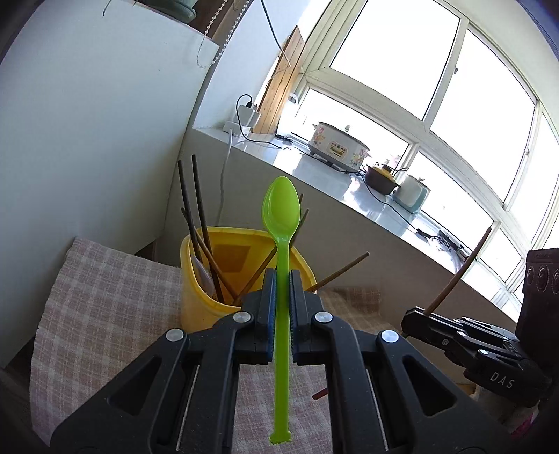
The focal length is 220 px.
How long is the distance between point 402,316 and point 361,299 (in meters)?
0.14

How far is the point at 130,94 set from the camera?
22.6 centimetres

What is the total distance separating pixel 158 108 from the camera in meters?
0.30

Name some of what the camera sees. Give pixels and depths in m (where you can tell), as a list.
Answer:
- green plastic spoon [281, 224]: 0.127 m
- yellow utensil bin [196, 300]: 0.164 m
- white wall [87, 140]

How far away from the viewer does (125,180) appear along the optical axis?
322 mm

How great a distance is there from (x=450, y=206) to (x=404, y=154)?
0.46 meters

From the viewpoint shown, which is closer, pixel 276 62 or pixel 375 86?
pixel 276 62

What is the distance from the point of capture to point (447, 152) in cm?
88.7

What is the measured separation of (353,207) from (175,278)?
0.36 metres

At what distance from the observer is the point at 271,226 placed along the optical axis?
0.414 ft

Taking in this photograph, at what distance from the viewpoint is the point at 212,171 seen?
44.5 centimetres

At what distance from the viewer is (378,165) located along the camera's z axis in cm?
95.2

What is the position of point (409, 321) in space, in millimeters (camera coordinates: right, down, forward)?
(98, 75, 127)

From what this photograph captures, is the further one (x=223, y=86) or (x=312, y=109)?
(x=312, y=109)

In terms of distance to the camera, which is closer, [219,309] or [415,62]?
[219,309]

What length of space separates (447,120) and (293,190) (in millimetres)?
1278

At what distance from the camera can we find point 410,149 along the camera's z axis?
0.96m

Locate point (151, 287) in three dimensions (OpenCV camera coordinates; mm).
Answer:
(-193, 101, 272)
